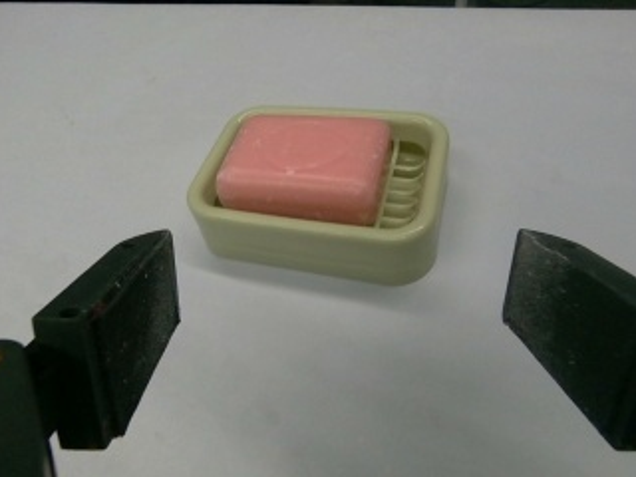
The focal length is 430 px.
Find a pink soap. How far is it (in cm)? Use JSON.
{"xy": [301, 171], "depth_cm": 19.4}
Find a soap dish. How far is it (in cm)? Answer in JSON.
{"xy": [384, 253], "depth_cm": 18.5}
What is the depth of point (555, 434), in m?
0.155
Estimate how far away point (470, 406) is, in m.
0.165
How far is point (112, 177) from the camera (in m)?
0.286
